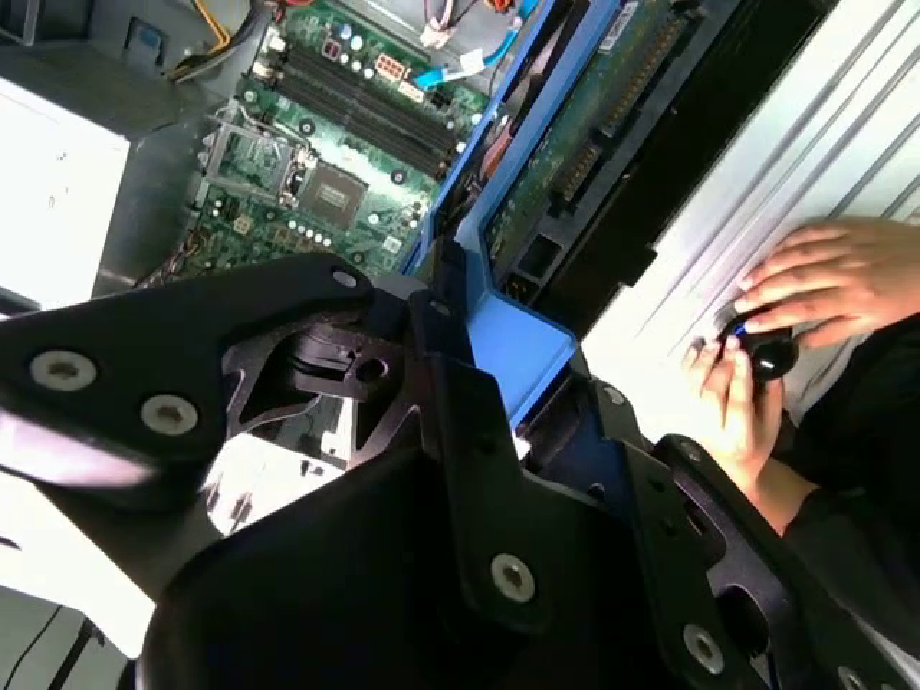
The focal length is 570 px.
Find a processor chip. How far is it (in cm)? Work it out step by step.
Position in the image: (334, 194)
Edge pixels: (307, 182), (359, 208)
Size in pixels = √((359 − 307)² + (208 − 182)²) = 58 px
Real size ≈ 4.2 cm
Distance from the camera = focal length × real size / size in pixels = 570 × 4.2 / 58 = 41.3 cm
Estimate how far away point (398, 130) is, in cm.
41.1
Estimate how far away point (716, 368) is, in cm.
50.3
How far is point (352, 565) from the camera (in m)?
0.07
